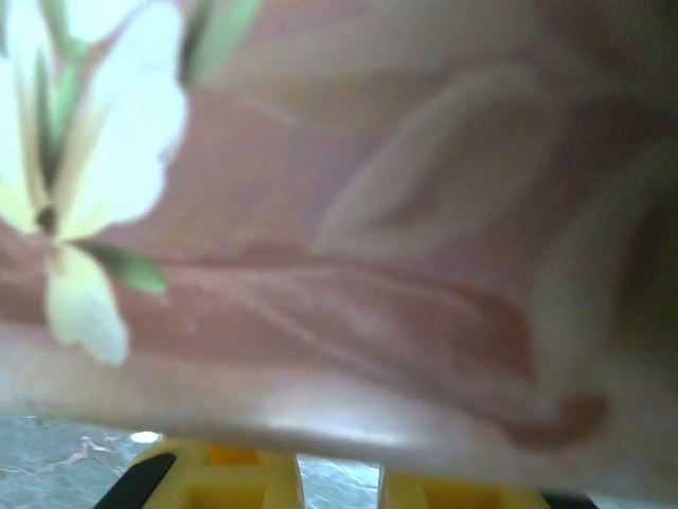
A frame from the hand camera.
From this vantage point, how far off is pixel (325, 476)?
The depth is 0.131 metres.

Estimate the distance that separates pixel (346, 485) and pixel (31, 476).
Straight line: 0.145 metres.

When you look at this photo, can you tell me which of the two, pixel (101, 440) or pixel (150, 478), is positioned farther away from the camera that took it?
Pixel (101, 440) is further away.

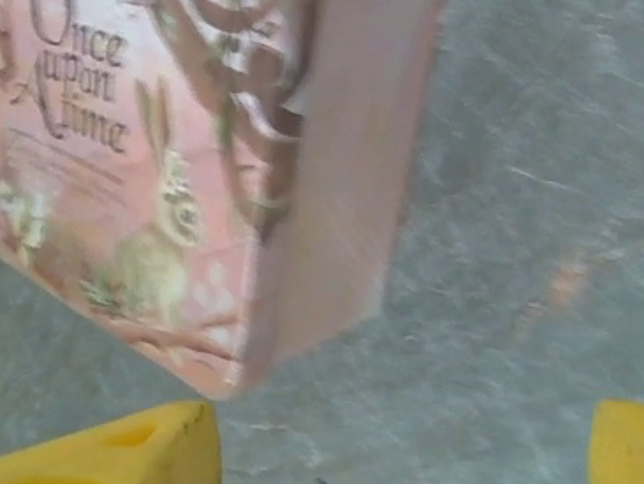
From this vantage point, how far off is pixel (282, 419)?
The depth is 0.342 metres.

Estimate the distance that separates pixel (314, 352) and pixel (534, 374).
Straight line: 0.106 metres.

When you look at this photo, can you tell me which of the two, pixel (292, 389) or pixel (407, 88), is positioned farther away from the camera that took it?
Pixel (292, 389) is further away.

